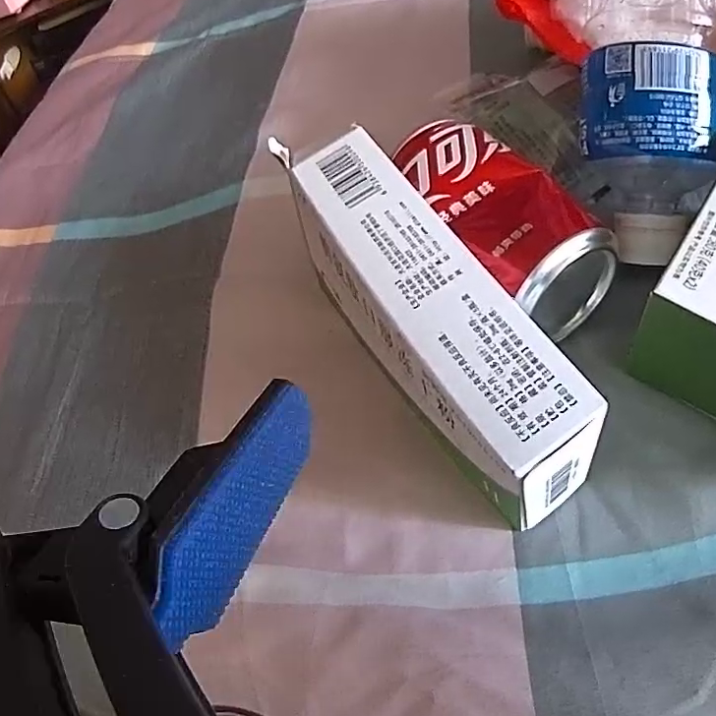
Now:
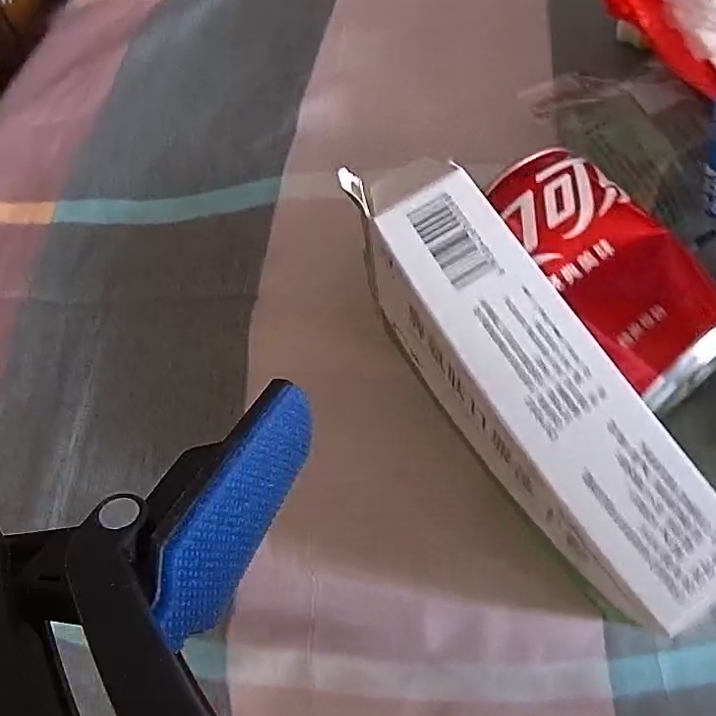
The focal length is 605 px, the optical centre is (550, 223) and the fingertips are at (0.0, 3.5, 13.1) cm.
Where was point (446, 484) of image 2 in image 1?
[367, 412]
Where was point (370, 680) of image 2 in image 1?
[291, 590]
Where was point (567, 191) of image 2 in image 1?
[455, 146]
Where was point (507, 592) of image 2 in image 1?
[420, 505]
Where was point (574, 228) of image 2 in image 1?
[460, 174]
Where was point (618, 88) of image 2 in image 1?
[520, 80]
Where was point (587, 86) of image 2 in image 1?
[494, 82]
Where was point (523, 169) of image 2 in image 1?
[420, 135]
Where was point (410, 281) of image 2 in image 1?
[317, 211]
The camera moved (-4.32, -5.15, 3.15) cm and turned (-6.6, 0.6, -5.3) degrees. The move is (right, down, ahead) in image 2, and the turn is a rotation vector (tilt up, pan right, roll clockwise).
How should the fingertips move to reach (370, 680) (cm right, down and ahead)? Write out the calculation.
Same point in image 1: (291, 590)
Lens distortion: too large to triangulate
Estimated depth ≈ 15.3 cm
Right of the camera ≈ -6.0 cm
Down from the camera ≈ 15.3 cm
Offset = (right, down, depth) - fingertips = (-6.0, 15.3, 15.3) - (0.0, 3.5, 13.1) = (-6.0, 11.8, 2.2) cm
Would closing now pinch that exact spot? no
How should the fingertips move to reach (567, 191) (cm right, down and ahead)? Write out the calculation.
Same point in image 1: (455, 146)
Lens distortion: small
Without the rotation = (455, 146) rotated by (6.6, -0.6, 5.3) degrees = (457, 65)
Parallax in y = 65 - 191 = -126 px
Pixels from centre = 65 - 223 = -158 px
Depth = (focal length × move down - pixels from centre × move ahead) / parallax = (605 × (-5.15) - (-158) × 3.15) / (-126) = (-3115.75 - (-497.7)) / (-126) = -2618.05 / (-126) = 20.8 cm
Right of the camera = (x - centre x) × depth / focal length = (567 - 550) × 20.8 / 605 = 0.6 cm
Down from the camera = (y - centre y) × depth / focal length = (191 - 223) × 20.8 / 605 = -1.1 cm
Offset = (right, down, depth) - fingertips = (0.6, -1.1, 20.8) - (0.0, 3.5, 13.1) = (0.6, -4.6, 7.7) cm
Would closing now pinch that exact spot? no
